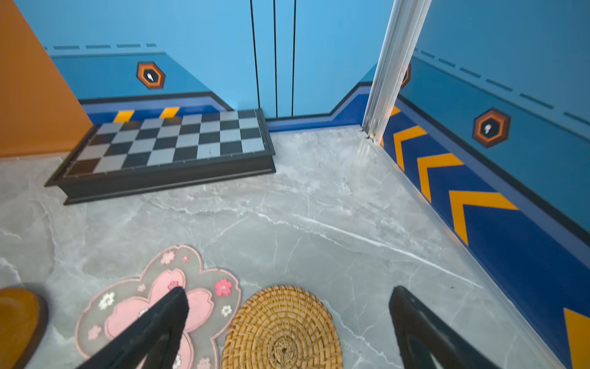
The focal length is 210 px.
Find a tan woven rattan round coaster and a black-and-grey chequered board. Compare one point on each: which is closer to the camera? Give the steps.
Tan woven rattan round coaster: pixel (281, 333), depth ≈ 19.5 cm
Black-and-grey chequered board: pixel (136, 144), depth ≈ 34.6 cm
Comparison: 19.5 < 34.6
Answer: tan woven rattan round coaster
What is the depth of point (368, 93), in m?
0.472
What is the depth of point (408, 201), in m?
0.320
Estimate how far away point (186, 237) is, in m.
0.270
